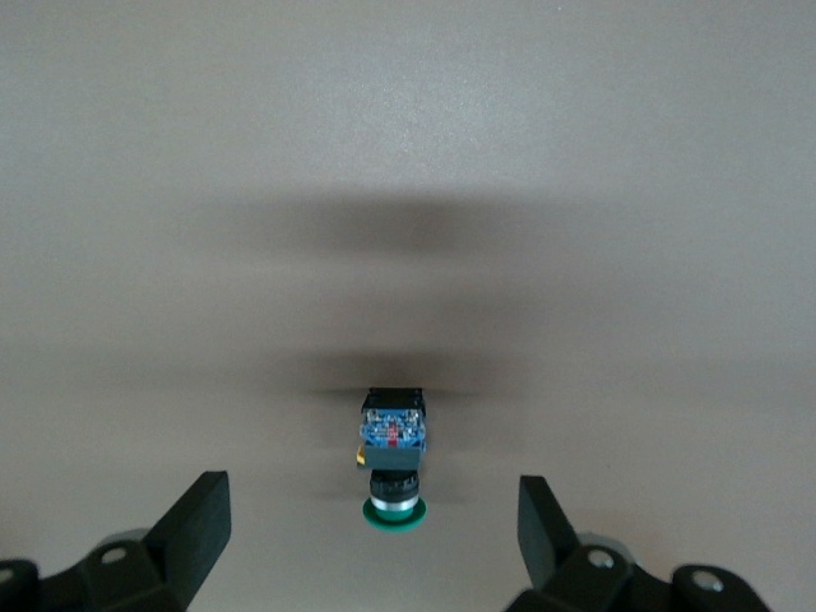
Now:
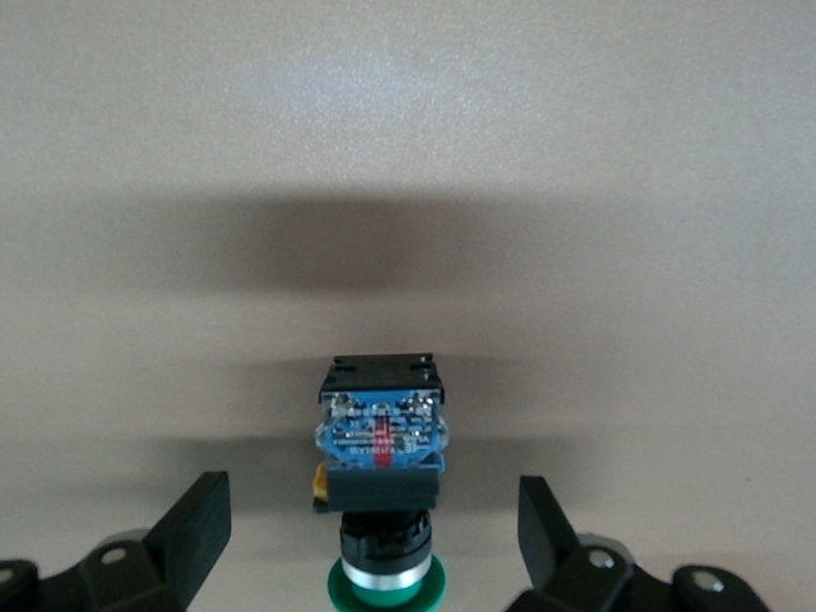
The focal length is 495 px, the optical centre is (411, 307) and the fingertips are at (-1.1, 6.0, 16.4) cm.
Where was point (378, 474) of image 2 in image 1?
[390, 451]
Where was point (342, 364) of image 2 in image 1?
[373, 392]
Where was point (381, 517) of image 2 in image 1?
[391, 472]
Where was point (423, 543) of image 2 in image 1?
[414, 488]
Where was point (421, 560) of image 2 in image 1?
[413, 496]
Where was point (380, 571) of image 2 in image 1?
[390, 500]
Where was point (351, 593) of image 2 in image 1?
[374, 512]
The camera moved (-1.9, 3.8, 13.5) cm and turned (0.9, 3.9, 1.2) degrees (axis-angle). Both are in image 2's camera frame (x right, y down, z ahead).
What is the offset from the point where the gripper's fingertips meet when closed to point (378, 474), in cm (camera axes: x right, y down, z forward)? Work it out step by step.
In image 1: (390, 451)
Lens distortion: small, but the shift is too small to rely on once the turn is undone
Depth by eye ≈ 13.7 cm
Right of the camera = (x - centre x) × depth / focal length = (378 - 411) × 13.7 / 495 = -0.9 cm
Down from the camera = (y - centre y) × depth / focal length = (474 - 307) × 13.7 / 495 = 4.6 cm
Offset = (right, down, depth) - fingertips = (-0.9, 4.6, 13.7) - (-1.1, 6.0, 16.4) = (0.2, -1.4, -2.7) cm
Would closing now pinch that exact spot? maybe
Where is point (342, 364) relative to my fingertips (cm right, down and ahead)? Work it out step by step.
In image 1: (373, 392)
Lens distortion: small
Without the rotation = (373, 392) rotated by (-0.9, -3.9, -1.2) degrees = (341, 402)
Shift in y = 402 - 364 = 38 px
Pixels from centre = 402 - 307 = 95 px
Depth = (focal length × move down - pixels from centre × move ahead) / shift = (495 × 3.8 - 95 × 13.5) / 38 = (1881 - 1282.5) / 38 = 598.5 / 38 = 15.8 cm
Right of the camera = (x - centre x) × depth / focal length = (342 - 411) × 15.8 / 495 = -2.2 cm
Down from the camera = (y - centre y) × depth / focal length = (364 - 307) × 15.8 / 495 = 1.8 cm
Offset = (right, down, depth) - fingertips = (-2.2, 1.8, 15.8) - (-1.1, 6.0, 16.4) = (-1.1, -4.2, -0.6) cm
Would closing now pinch that exact spot? no
